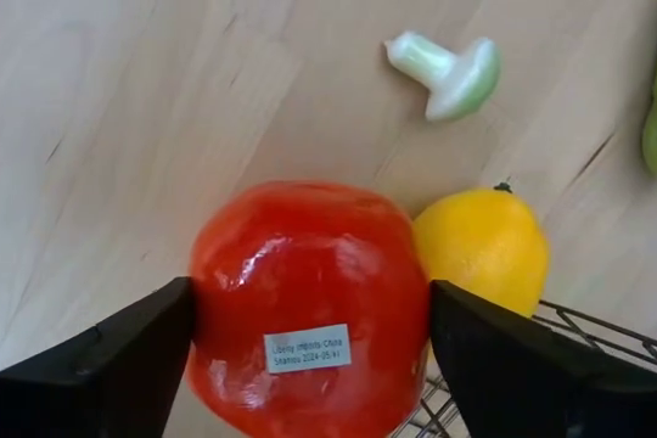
How far is the small mushroom near (444, 73) from where the fingertips are? A rough figure will do. -> 86 mm.
Measure how far the yellow lemon near (481, 248) is from the gripper's fingertips. A rough figure will do. -> 66 mm.
